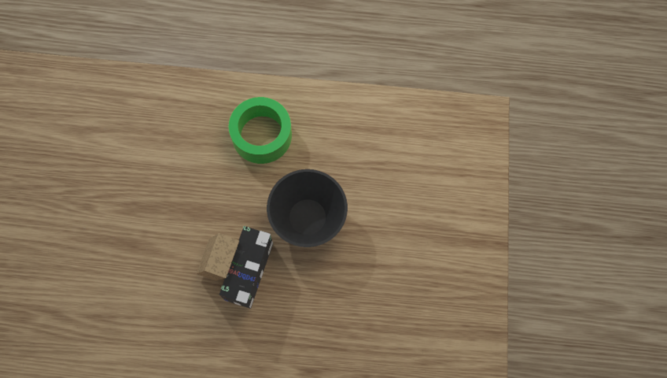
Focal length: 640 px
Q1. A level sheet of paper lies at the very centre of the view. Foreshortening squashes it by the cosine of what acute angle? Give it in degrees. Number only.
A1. 17

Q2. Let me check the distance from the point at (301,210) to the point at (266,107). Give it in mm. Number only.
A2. 193

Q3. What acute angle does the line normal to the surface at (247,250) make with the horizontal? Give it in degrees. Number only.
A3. 90

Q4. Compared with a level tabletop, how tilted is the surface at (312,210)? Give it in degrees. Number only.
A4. 0

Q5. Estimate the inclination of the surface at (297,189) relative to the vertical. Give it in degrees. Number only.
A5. 30

